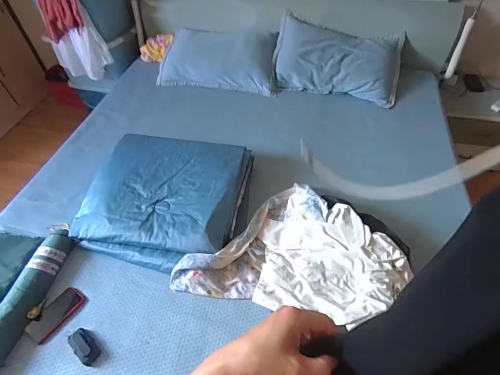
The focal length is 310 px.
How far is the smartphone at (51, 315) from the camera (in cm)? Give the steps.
Edges: (30, 338), (80, 291)
Real size parallel to the image plane ≈ 21.2 cm
Size in pixels = sqrt((80 - 30)^2 + (338 - 291)^2) = 69 px
Distance = focal length * real size / size in pixels = 310 * 21.2 / 69 = 95.2 cm
